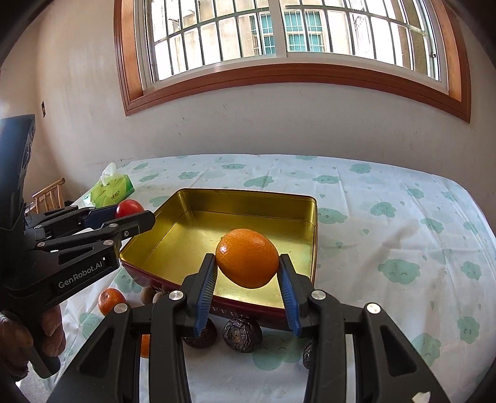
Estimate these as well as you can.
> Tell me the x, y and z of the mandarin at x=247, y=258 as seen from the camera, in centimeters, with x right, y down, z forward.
0.0, 2.6, 10.3
